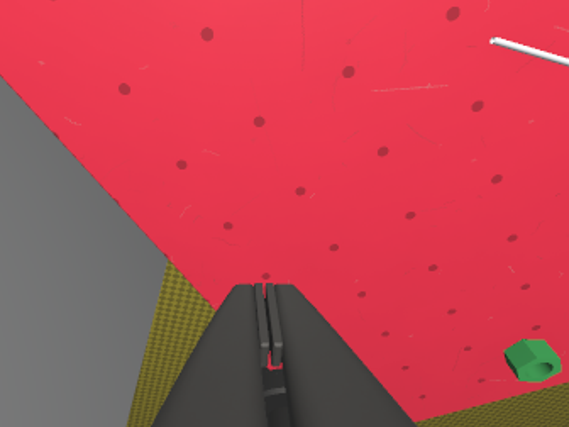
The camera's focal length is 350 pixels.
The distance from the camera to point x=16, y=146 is 55 cm.
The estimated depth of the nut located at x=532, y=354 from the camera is 33 cm.
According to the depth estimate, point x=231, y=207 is 23 cm from the camera.
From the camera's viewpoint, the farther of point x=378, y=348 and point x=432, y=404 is point x=432, y=404.
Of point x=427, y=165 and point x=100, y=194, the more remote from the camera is point x=100, y=194.
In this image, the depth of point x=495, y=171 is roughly 23 cm.
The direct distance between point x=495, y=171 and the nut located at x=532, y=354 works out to 18 cm.
